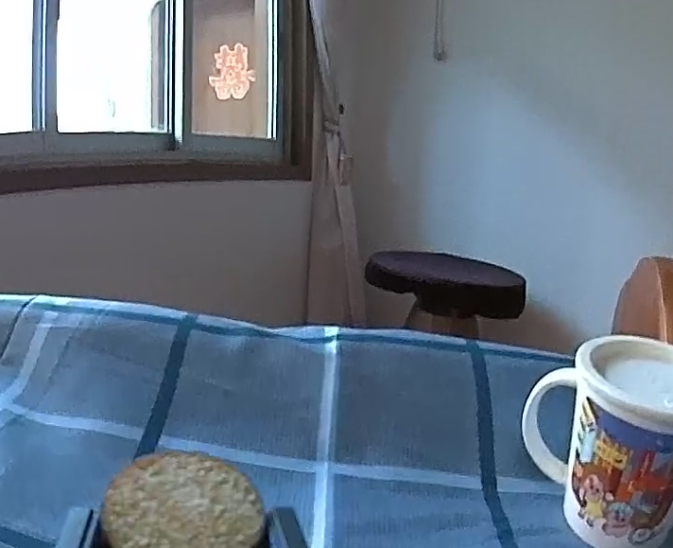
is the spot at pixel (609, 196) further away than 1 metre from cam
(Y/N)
Y
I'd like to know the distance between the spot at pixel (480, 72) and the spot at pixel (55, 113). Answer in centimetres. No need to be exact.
It comes to 175 centimetres.
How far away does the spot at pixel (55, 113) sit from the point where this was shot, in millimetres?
The spot at pixel (55, 113) sits about 1433 millimetres away.
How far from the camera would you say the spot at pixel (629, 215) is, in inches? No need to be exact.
Close to 85 inches.
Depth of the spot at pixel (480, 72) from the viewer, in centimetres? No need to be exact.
The camera is 239 centimetres from the spot at pixel (480, 72).
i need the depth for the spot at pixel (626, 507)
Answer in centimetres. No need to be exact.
It's about 26 centimetres away.
